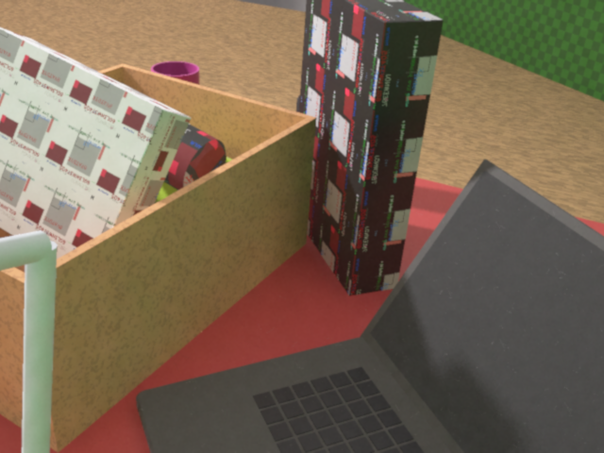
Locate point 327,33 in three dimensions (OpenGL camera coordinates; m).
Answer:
(0.027, 0.209, -0.711)

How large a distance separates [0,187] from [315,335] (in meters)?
0.339

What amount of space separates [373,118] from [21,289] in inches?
13.92

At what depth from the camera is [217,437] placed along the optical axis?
0.543m

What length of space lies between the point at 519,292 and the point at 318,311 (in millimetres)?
238

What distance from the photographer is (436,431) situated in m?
0.565

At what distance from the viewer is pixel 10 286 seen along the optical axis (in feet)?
1.505

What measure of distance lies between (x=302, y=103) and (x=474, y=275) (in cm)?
33.4

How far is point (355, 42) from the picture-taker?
2.126 ft

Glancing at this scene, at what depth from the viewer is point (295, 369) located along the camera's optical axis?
61.9cm

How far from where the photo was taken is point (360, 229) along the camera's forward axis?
70.0 centimetres

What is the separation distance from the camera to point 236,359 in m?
0.643

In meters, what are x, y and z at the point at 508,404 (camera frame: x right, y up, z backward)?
(0.162, -0.140, -0.521)

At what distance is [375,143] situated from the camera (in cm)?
65.0

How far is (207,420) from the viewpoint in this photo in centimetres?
55.8

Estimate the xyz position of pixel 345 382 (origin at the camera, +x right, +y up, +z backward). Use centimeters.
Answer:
(4.1, -14.4, -60.7)
